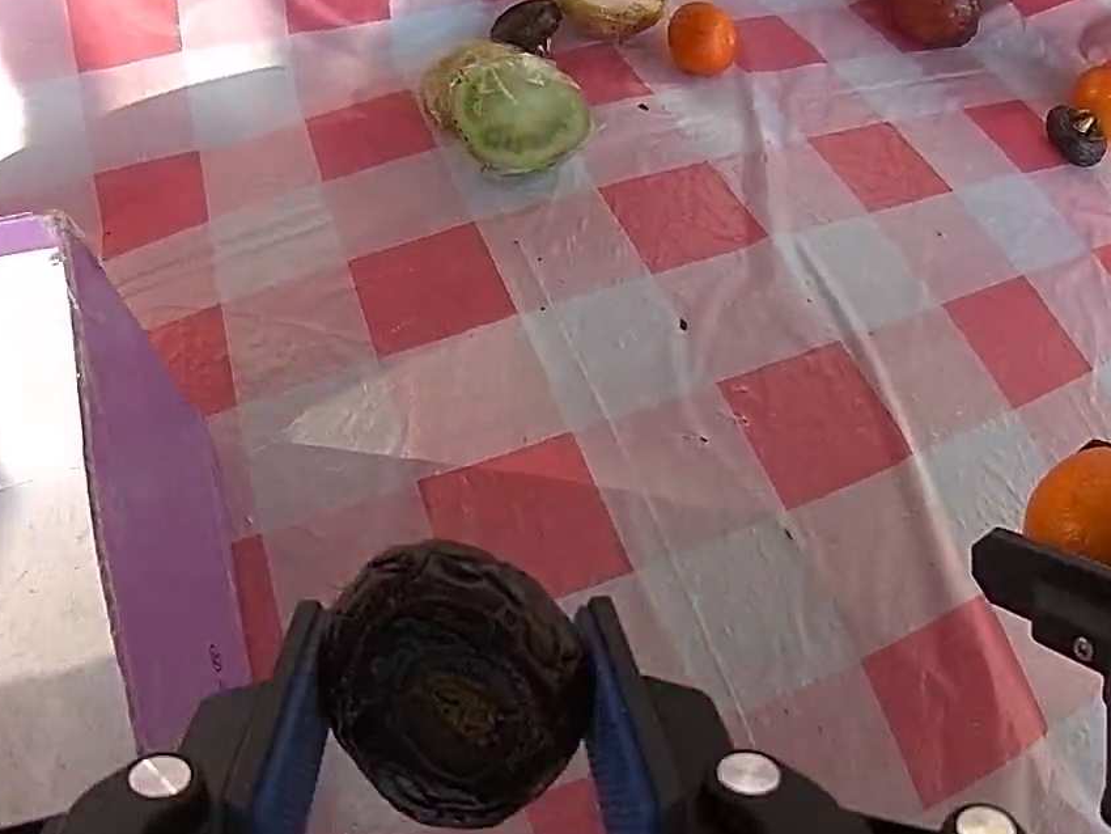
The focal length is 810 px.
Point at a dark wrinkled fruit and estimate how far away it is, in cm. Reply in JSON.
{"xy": [457, 699], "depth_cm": 10.0}
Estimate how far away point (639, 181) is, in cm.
34.4
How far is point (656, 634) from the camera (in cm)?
24.1
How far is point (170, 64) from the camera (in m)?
0.370
